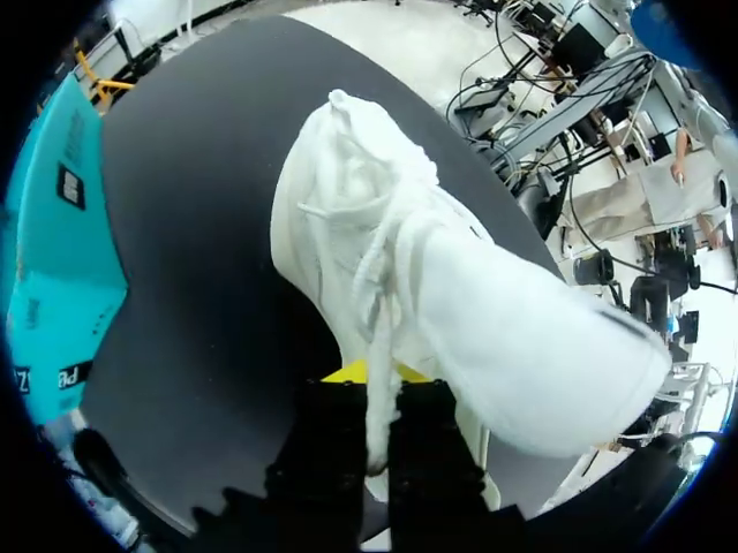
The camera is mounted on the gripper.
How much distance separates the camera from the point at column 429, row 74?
48.9 in
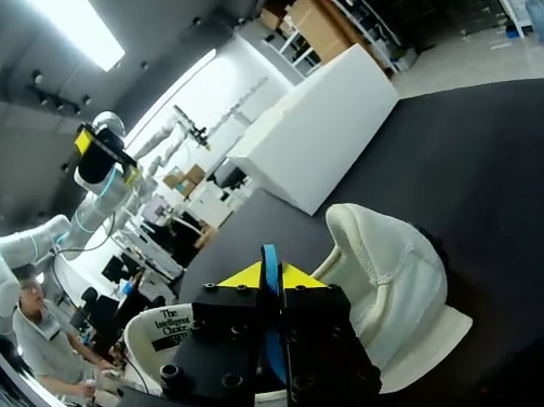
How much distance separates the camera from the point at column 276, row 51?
162.6 in
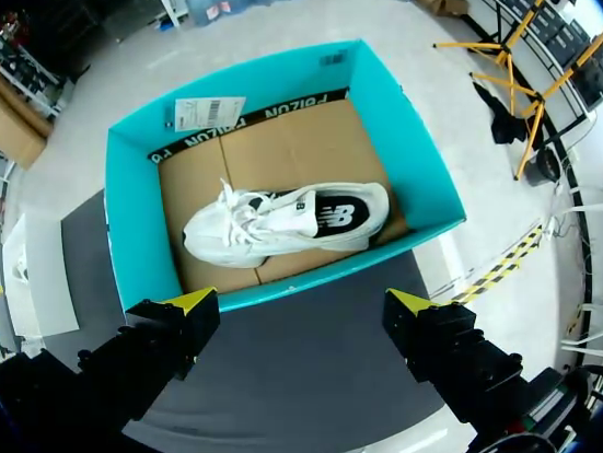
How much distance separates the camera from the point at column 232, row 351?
13.4 in
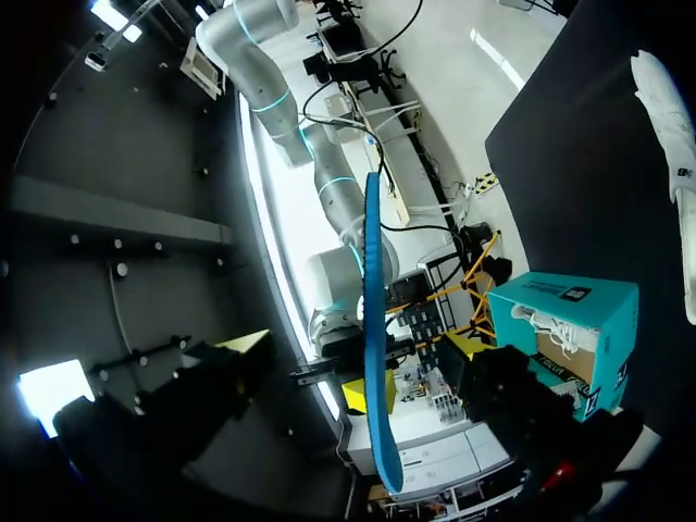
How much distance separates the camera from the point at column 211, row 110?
122.3 in
